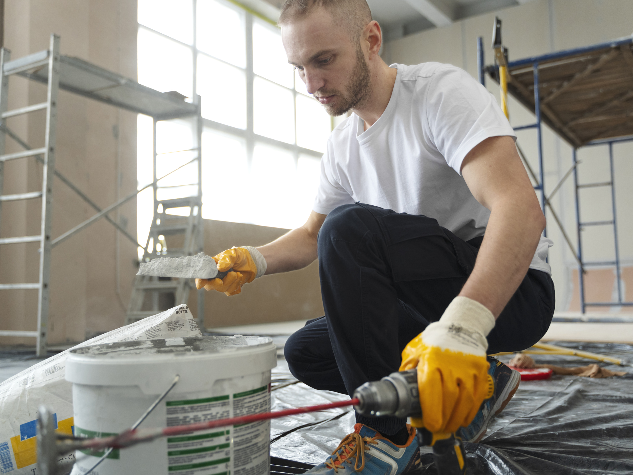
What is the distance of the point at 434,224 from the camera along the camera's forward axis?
1.03 m

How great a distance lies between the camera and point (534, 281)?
1120mm

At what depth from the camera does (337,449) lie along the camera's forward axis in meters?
0.94

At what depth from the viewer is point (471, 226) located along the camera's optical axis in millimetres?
1210

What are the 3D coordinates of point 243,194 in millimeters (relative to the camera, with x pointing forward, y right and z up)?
(5501, -790, 467)

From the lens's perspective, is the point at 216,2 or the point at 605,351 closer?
the point at 605,351

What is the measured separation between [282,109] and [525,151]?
10.7 feet

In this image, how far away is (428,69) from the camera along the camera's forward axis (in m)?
1.21

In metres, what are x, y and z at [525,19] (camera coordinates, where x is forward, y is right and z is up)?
(6.87, 2.80, 2.91)

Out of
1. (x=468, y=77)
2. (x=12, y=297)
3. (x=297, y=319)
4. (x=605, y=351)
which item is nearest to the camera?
(x=468, y=77)

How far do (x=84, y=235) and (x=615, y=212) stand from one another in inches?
199

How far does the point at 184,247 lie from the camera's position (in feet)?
13.1

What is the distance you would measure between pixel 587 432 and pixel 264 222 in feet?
15.9

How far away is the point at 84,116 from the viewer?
12.5 ft

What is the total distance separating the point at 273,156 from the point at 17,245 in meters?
3.14

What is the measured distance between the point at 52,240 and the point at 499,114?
3384 millimetres

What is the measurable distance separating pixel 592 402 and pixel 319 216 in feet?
3.20

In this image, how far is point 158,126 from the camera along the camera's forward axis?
4589 millimetres

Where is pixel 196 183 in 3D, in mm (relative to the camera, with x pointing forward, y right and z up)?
(4107, -968, 439)

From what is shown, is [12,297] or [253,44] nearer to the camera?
[12,297]

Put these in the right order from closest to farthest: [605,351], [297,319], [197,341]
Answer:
[197,341] < [605,351] < [297,319]

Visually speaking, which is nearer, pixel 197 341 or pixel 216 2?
pixel 197 341

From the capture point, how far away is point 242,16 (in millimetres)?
5734
